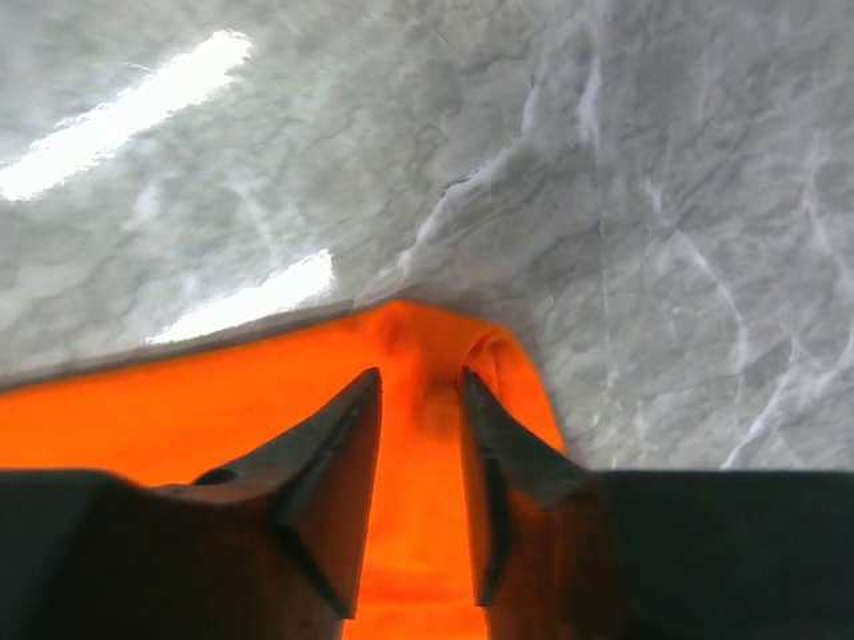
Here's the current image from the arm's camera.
Operator: fingers to the orange cloth at (x=158, y=423) how far
Reply in plain English.
Robot: The fingertips are 92 millimetres from the orange cloth at (x=158, y=423).
